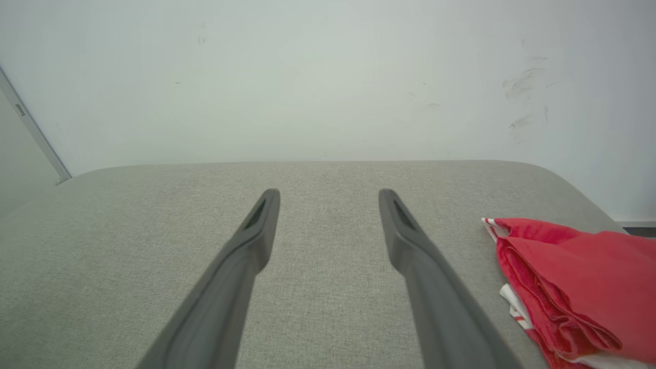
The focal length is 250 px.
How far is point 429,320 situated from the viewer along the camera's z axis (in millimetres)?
62

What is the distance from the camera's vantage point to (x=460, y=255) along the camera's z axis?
283mm

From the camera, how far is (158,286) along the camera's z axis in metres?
0.280

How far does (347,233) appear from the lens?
32.3cm

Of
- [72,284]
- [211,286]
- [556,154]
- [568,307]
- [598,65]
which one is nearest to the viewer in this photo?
[211,286]

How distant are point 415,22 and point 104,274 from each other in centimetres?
67.1

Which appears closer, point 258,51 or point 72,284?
point 72,284

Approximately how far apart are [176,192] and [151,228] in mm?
100

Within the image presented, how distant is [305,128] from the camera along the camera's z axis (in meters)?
0.653

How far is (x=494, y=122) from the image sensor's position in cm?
57.6

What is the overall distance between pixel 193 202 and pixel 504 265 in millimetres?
440

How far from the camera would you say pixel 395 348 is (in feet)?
0.699

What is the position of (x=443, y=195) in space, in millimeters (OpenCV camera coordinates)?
(177, 21, 380)

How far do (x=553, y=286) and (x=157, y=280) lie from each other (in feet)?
1.318

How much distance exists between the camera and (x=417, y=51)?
1.747ft

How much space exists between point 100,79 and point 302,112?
0.585 m

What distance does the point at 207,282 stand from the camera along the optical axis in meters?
0.067

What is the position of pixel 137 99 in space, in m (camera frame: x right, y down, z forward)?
(-0.532, -0.231, 0.690)

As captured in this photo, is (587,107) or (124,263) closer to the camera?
(124,263)

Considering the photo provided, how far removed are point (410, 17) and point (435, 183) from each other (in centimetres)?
35.2

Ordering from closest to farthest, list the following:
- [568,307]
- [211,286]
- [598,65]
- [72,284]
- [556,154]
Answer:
[211,286] < [568,307] < [72,284] < [598,65] < [556,154]

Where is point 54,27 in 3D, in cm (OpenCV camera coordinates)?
(-72.7, -41.1, 61.9)
